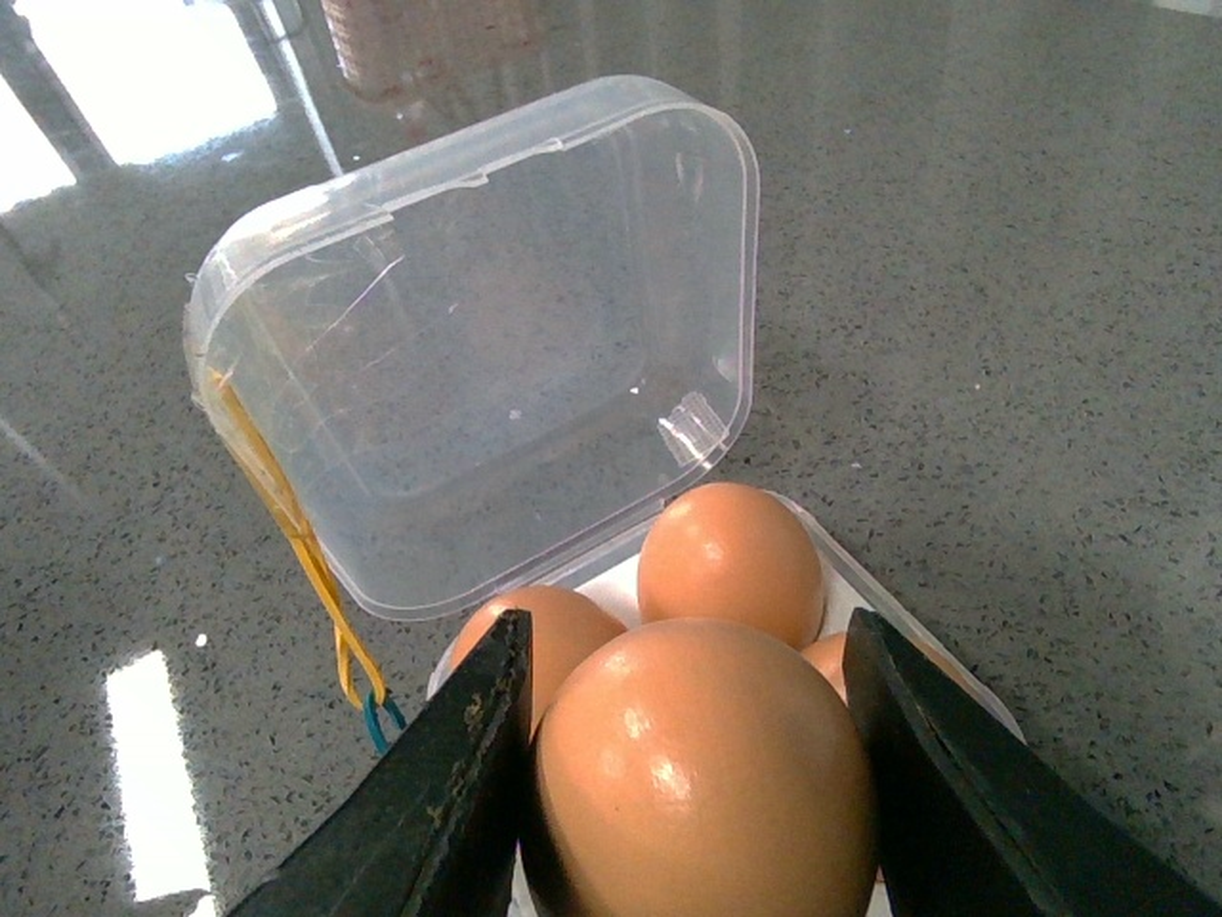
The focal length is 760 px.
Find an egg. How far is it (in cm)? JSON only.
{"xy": [707, 791], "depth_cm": 7.1}
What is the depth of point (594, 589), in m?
0.188
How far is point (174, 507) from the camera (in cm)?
28.0
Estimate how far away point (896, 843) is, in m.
0.081
